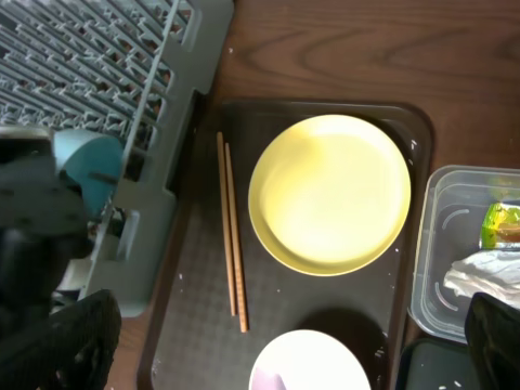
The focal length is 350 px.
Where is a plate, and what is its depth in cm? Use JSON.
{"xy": [328, 194], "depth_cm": 41.3}
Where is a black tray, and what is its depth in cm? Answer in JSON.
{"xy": [350, 307], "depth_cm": 37.6}
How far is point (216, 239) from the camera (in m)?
0.451
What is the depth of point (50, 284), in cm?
23.0
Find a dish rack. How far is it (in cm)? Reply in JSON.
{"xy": [100, 66], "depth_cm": 58.2}
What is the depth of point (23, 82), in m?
0.668
